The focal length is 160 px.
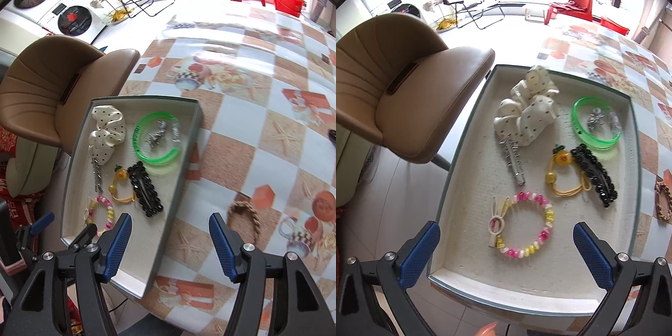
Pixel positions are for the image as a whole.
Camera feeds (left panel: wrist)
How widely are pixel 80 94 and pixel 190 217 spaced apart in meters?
0.66

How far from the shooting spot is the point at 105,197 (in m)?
0.26

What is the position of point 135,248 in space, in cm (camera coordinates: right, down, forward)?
(-5.1, 12.6, 22.5)

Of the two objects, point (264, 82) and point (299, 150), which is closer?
point (299, 150)

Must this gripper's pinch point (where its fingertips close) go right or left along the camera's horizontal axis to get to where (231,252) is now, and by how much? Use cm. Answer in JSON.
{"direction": "right", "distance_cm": 3.1}

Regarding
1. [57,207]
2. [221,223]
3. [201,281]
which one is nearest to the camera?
[221,223]

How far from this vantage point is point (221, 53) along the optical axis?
0.720 feet

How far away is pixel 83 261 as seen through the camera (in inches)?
2.45

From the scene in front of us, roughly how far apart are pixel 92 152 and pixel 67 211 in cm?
13.3

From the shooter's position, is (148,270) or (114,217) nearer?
(148,270)

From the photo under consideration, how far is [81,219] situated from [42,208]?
5.425 feet

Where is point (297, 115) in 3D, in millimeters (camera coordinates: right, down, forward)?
(187, -80, 165)

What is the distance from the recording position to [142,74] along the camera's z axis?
0.27 m

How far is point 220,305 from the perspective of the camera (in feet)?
0.54

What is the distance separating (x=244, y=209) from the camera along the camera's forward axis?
0.18m

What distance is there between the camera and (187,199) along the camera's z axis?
0.693ft

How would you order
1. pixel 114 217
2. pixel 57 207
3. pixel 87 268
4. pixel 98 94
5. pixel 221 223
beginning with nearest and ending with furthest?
pixel 87 268
pixel 221 223
pixel 114 217
pixel 98 94
pixel 57 207

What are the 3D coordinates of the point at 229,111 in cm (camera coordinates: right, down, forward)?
(8.7, -8.2, 20.5)

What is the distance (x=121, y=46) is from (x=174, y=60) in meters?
1.46

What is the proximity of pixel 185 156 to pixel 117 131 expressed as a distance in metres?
0.12

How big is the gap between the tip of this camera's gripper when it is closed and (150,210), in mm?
93

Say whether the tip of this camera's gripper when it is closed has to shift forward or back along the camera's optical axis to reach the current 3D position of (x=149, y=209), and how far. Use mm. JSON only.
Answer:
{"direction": "forward", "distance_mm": 87}

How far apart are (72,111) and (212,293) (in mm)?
739

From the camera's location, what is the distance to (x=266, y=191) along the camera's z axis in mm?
174

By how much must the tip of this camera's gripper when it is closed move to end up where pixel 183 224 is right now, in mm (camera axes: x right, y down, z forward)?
(18, 35, 82)

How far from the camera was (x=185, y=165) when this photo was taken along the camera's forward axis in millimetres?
195
